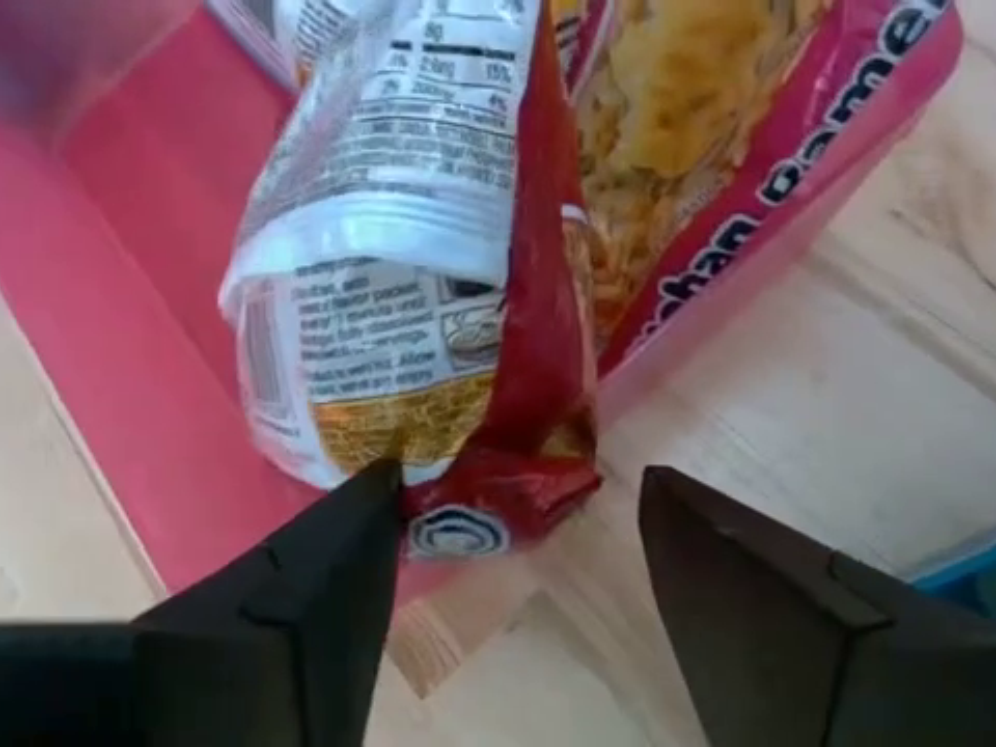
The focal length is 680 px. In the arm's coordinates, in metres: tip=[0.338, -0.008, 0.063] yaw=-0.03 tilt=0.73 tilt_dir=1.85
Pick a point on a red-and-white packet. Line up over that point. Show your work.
Red-and-white packet: pixel (420, 291)
Spot straight below the gripper: (525, 491)
Offset right in the image ≈ -0.010 m
Offset up in the image ≈ 0.025 m
Image right, in the arm's axes = (cos(yaw), sin(yaw)) = (cos(-0.03), sin(-0.03)) = (1.000, -0.030)
Image up, in the arm's axes = (-sin(yaw), cos(yaw)) = (0.030, 1.000)
Move = offset right × image right + offset up × image up = -0.010 × (1.000, -0.030) + 0.025 × (0.030, 1.000) = (-0.009, 0.025) m
New position = tip + move = (0.338, -0.008) + (-0.009, 0.025) = (0.329, 0.017) m
Length of the move = √((-0.009)² + 0.025²) = 0.027 m
Lined up before moving (within 0.02 m)? 0.027 ≥ 0.02, so no
